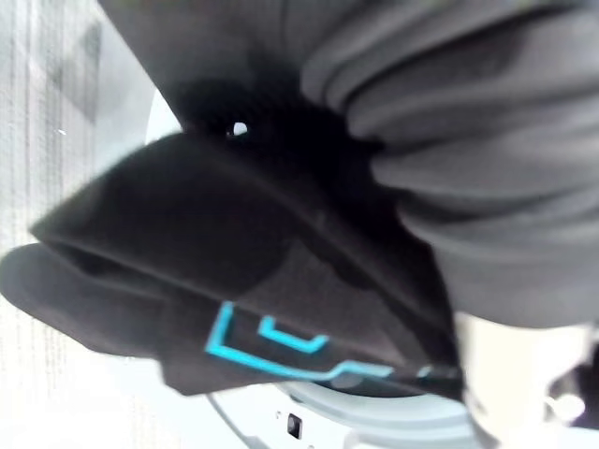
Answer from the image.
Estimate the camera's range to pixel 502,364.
approximately 71 mm
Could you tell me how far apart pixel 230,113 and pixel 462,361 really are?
approximately 96 mm
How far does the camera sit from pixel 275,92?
approximately 73 mm
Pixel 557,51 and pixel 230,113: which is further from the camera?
pixel 230,113
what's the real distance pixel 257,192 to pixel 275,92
approximately 26 mm
